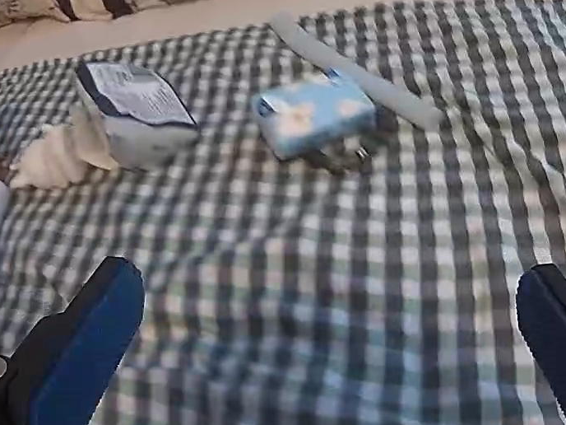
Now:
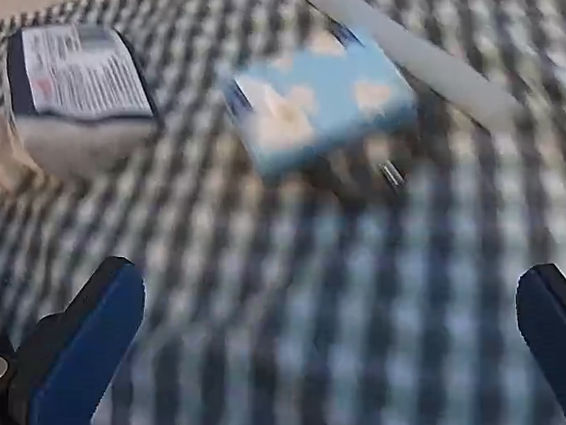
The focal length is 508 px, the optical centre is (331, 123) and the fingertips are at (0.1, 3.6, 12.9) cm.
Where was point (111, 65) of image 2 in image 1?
[158, 92]
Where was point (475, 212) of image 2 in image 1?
[415, 173]
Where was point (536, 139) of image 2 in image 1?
[452, 132]
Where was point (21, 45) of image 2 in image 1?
[89, 74]
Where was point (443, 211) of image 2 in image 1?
[394, 173]
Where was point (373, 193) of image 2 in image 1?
[349, 165]
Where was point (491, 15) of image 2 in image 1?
[424, 61]
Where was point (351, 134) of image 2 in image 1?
[336, 130]
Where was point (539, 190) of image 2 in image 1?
[454, 160]
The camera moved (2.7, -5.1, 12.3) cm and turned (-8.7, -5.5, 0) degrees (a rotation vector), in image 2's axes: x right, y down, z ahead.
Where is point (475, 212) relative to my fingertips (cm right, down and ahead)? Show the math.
Match in image 1: (415, 173)
Lens distortion: small
With the camera's turn undone = (415, 173) rotated by (8.7, 5.5, 0) degrees = (466, 96)
Shift in y = 96 − 212 = -116 px
Pixels from centre = 96 − 123 = -27 px
Depth = (focal length × move down − pixels from centre × move ahead) / shift = (508 × (-5.1) − (-27) × 12.3) / (-116) = (-2590.8 − (-332.1)) / (-116) = -2258.7 / (-116) = 19.5 cm
Right of the camera ≈ 5.7 cm
Down from the camera ≈ 3.6 cm
From the fingertips = (right, down, depth) − fingertips = (5.7, 3.6, 19.5) − (0.1, 3.6, 12.9) = (5.6, 0.0, 6.6) cm
Is that point where the fingertips would close? no
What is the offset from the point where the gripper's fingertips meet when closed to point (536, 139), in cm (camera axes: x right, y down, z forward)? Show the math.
Match in image 1: (452, 132)
Lens distortion: large, but it mostly cancels out here
With the camera's turn undone = (452, 132) rotated by (8.7, 5.5, 0) degrees = (506, 54)
Shift in y = 54 − 139 = -85 px
Pixels from centre = 54 − 123 = -69 px
Depth = (focal length × move down − pixels from centre × move ahead) / shift = (508 × (-5.1) − (-69) × 12.3) / (-85) = (-2590.8 − (-848.7)) / (-85) = -1742.1 / (-85) = 20.5 cm
Right of the camera ≈ 8.8 cm
Down from the camera ≈ 0.7 cm
From the fingertips = (right, down, depth) − fingertips = (8.8, 0.7, 20.5) − (0.1, 3.6, 12.9) = (8.7, -2.9, 7.6) cm
Is that point where the fingertips would close? no
